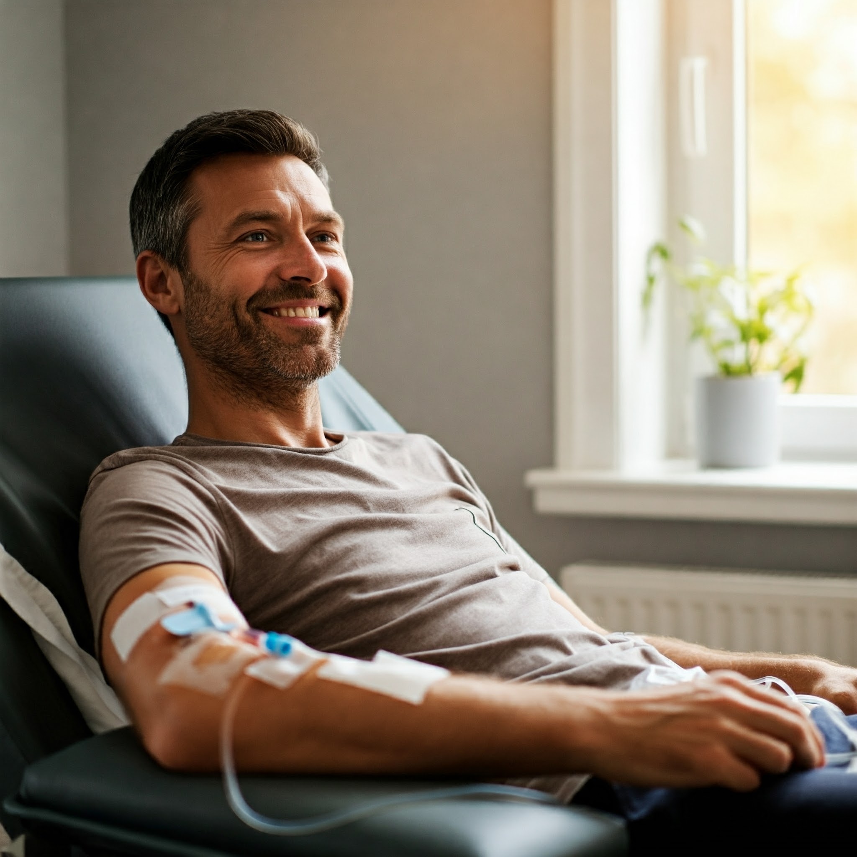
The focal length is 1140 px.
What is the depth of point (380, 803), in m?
0.845
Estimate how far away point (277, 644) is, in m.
0.940
